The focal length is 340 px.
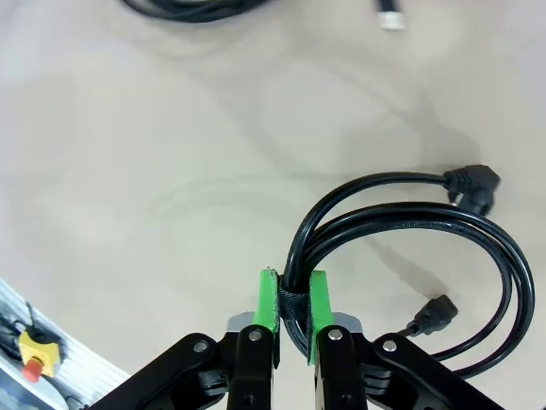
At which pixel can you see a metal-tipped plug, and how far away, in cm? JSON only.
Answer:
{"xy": [389, 16], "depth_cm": 19.8}

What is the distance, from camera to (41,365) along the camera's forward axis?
48.5 cm

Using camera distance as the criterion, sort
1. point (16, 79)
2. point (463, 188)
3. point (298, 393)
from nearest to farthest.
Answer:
point (463, 188), point (16, 79), point (298, 393)

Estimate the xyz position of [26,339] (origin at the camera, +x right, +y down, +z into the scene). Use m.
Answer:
(-0.475, 0.255, 0.492)

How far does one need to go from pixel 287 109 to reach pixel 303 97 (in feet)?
0.047

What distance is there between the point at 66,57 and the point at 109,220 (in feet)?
0.485

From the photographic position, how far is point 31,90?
24.4cm

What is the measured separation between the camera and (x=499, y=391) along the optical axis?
0.967 feet

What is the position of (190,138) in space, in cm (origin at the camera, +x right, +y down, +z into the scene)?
(-6.2, -5.0, 24.5)

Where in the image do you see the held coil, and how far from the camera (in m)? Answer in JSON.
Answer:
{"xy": [421, 252], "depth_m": 0.253}

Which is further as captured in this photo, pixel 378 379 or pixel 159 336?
pixel 159 336

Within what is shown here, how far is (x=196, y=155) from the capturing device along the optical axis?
24.8cm

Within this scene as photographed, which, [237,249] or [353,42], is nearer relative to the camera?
[353,42]

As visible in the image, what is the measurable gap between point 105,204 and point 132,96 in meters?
0.095

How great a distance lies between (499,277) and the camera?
252mm

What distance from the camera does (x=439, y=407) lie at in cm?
7.3

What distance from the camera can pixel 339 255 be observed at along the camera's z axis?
260 mm

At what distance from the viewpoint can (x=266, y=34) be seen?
0.217 metres

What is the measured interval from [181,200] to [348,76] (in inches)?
6.12
